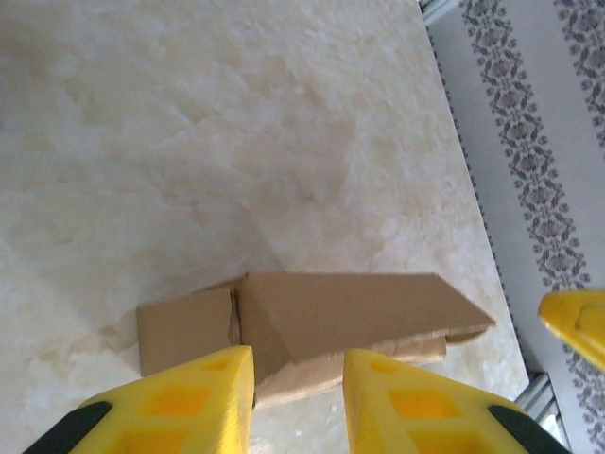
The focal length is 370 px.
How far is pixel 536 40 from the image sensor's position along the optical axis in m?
0.613

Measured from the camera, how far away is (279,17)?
0.439 metres

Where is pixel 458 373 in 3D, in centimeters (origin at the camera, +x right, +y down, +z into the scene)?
(22.2, 19.5, 50.4)

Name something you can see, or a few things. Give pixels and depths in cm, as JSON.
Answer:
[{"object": "box", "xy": [321, 317], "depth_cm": 16.0}]

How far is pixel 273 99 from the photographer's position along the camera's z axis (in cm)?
40.4

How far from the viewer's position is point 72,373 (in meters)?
0.242

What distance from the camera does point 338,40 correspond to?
50.1 centimetres

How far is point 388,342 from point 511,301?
65.3cm

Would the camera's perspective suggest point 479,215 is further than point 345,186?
Yes

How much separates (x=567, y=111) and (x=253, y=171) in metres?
0.547

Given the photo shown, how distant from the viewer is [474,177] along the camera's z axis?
72.0cm

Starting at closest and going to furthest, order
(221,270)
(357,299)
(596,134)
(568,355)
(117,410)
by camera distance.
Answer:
(117,410)
(357,299)
(221,270)
(596,134)
(568,355)

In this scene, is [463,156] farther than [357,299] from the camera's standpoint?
Yes

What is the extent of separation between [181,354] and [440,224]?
0.452 m

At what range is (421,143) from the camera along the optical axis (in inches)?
22.57

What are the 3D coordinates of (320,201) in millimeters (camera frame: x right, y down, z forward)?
(27, -31, 415)

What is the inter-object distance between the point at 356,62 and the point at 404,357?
16.90 inches

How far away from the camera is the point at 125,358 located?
0.863ft
